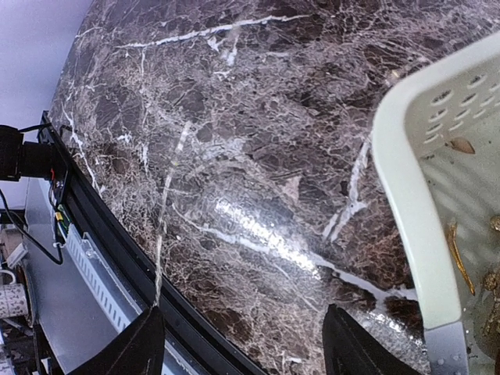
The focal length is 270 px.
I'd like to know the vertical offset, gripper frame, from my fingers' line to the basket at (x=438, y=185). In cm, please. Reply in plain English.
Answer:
Go 4 centimetres up.
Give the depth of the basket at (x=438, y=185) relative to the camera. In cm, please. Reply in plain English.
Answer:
Roughly 12 centimetres from the viewpoint.
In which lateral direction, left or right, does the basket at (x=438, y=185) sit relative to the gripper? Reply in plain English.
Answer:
Easy: right.
